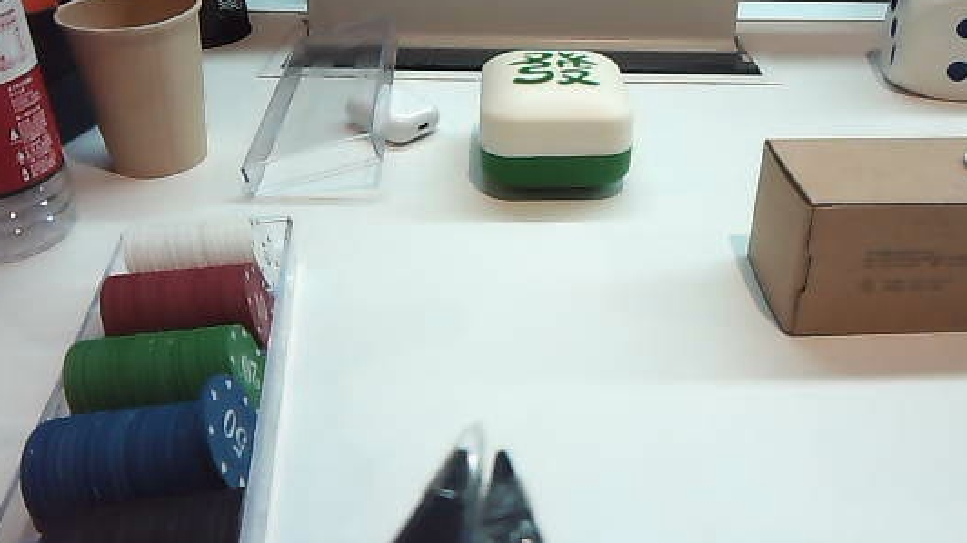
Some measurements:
Q: so is the paper cup at pixel 135,44 left of the tool tip or what
(1) Yes
(2) No
A: (1) Yes
Q: lateral offset of the bottle at pixel 19,207 from the gripper fingers?
(1) 24.8 centimetres left
(2) 24.8 centimetres right
A: (1) 24.8 centimetres left
Q: Would the gripper still be short of the paper cup at pixel 135,44 after advancing 58 centimetres in the direction it points?
(1) No
(2) Yes
A: (1) No
Q: Is the bottle at pixel 19,207 beyond where the jaws end up after a 10 centimetres advance along their pointing direction?
(1) Yes
(2) No
A: (1) Yes
